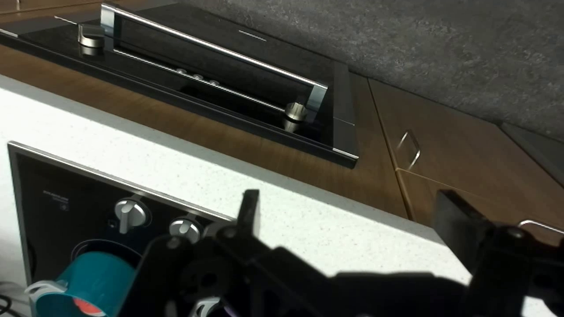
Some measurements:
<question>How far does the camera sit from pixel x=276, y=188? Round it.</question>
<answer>approximately 39 centimeters</answer>
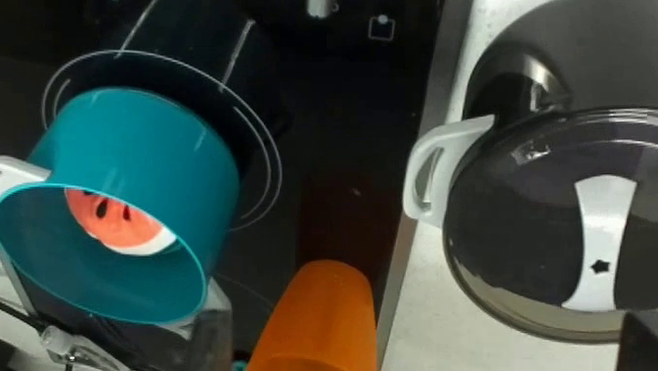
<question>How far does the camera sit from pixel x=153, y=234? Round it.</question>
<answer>approximately 38 centimeters</answer>
